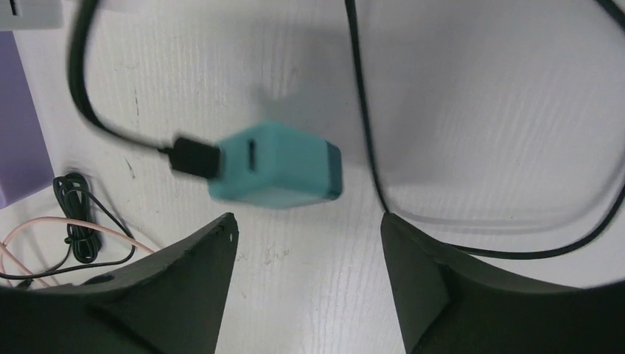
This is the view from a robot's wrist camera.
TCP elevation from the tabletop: 27 millimetres
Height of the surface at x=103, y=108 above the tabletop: 0 millimetres
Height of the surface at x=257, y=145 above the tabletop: 51 millimetres
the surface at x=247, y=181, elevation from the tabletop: 56 millimetres
